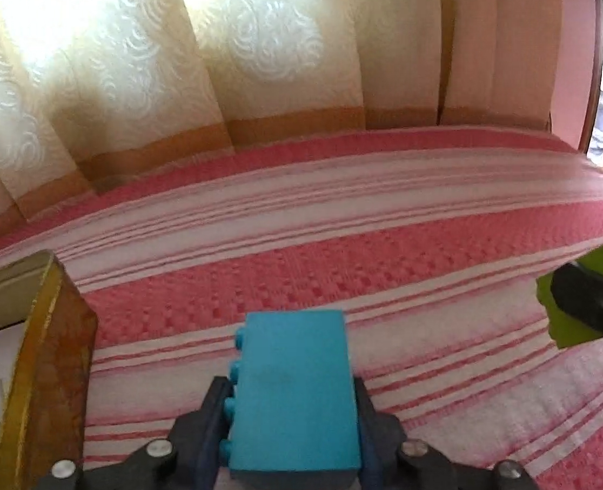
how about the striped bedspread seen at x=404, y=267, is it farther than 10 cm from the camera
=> yes
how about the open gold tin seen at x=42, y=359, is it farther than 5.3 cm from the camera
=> yes
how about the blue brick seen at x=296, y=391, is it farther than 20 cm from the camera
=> no
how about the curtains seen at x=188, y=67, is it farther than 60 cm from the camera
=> no
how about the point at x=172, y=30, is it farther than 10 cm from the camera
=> yes
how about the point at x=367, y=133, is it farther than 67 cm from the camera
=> no
